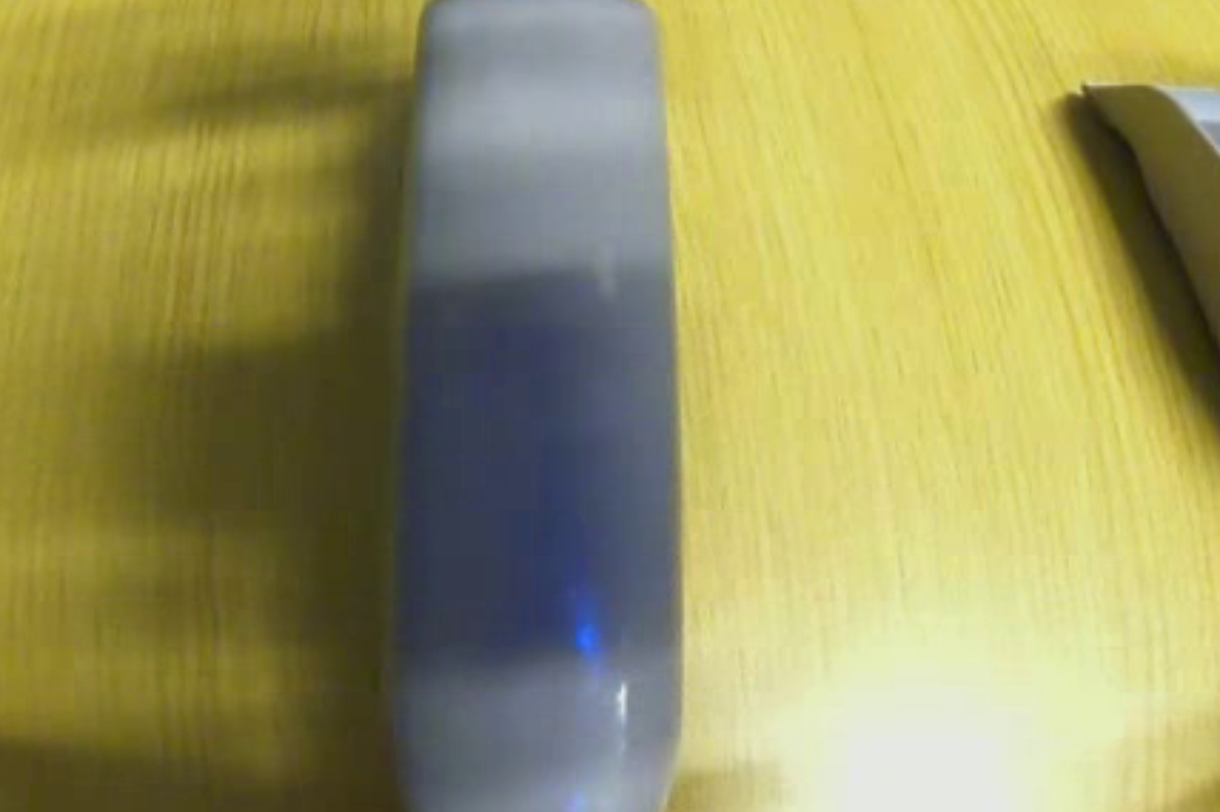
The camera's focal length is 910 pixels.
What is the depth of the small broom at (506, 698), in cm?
10.7
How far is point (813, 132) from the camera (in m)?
0.180
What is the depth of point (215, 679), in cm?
14.9
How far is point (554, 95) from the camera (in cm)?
12.1
